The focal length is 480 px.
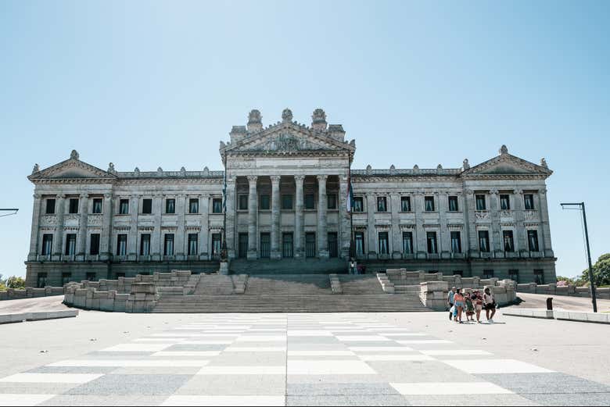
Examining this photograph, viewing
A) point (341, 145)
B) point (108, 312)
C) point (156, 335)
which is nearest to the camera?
point (156, 335)

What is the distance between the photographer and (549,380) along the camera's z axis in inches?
332

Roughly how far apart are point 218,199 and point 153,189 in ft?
27.2

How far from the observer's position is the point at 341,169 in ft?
179

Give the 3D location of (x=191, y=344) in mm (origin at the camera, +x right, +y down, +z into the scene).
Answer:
(-3239, 4006, 13711)

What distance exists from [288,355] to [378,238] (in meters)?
48.3

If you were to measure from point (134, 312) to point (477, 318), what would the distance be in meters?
21.2

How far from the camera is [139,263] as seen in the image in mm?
58125

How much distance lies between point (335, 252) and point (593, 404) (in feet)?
165

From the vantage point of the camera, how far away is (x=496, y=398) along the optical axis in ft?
23.2

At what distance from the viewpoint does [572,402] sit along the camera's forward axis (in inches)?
273

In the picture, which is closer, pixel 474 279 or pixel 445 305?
pixel 445 305

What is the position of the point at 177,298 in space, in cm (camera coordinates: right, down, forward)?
(-889, 663, 3350)

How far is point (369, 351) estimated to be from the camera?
12195 mm

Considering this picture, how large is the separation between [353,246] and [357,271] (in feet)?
9.10

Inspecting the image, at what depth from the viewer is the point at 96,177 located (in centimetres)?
5941

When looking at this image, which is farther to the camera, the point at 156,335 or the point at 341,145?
the point at 341,145

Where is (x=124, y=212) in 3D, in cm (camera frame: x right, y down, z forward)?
(-2246, 117, 6003)

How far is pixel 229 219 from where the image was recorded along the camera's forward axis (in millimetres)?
54250

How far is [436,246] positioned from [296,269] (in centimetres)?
1934

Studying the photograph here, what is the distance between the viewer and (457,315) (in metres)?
23.6

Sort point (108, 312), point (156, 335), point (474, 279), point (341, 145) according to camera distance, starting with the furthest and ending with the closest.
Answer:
point (341, 145), point (474, 279), point (108, 312), point (156, 335)

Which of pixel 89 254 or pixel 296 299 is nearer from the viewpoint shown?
pixel 296 299
